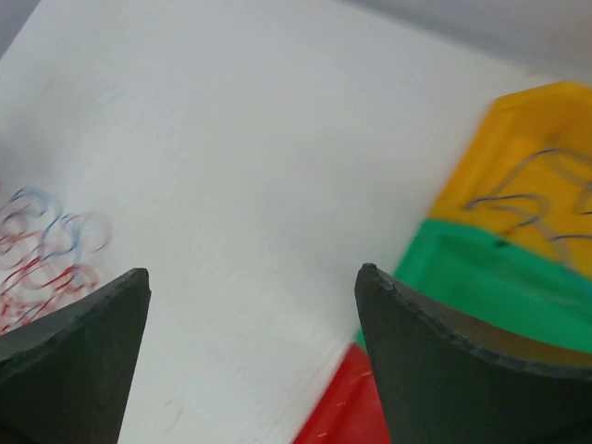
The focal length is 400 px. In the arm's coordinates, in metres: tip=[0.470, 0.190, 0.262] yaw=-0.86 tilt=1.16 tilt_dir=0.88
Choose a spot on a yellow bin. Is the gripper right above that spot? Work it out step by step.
Yellow bin: pixel (566, 129)
Where the gripper would land: (353, 304)
Error right in the picture ≈ 0.182 m
Error up in the picture ≈ 0.132 m
Picture right, in the arm's axes = (cos(yaw), sin(yaw)) = (cos(-0.86), sin(-0.86)) = (0.652, -0.758)
Picture up, in the arm's axes = (-sin(yaw), cos(yaw)) = (0.758, 0.652)
Move = error right × picture right + error up × picture up = 0.182 × (0.652, -0.758) + 0.132 × (0.758, 0.652) = (0.219, -0.052) m
New position = tip + move = (0.470, 0.190) + (0.219, -0.052) = (0.689, 0.138) m
Distance to move = √(0.219² + (-0.052)²) = 0.225 m
Lined up (within 0.02 m)? 0.225 ≥ 0.02, so no
